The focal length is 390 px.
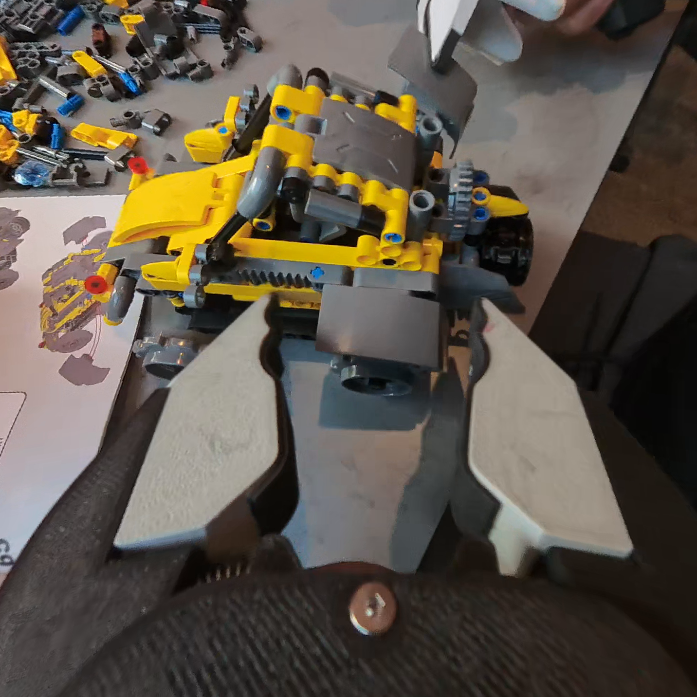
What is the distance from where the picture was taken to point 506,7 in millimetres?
199

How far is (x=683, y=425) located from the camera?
20.4 centimetres

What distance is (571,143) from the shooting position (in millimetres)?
220

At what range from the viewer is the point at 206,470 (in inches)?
2.94

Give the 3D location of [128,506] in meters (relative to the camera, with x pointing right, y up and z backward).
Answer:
(-0.036, -0.026, -0.069)

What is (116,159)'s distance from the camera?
224 millimetres

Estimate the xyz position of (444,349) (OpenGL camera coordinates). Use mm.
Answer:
(35, 0, -139)

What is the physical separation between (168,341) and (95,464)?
0.091 m

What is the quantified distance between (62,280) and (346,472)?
17.3 cm

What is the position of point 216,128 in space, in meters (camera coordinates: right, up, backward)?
(-0.056, 0.094, -0.169)

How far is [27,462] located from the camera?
0.168 meters

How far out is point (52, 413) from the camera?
17.7cm

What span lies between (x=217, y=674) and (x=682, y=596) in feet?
0.201

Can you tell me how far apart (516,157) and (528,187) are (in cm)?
2.2

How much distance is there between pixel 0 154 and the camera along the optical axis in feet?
0.769

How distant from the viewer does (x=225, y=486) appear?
7.2 centimetres

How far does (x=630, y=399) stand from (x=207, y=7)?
38.4cm
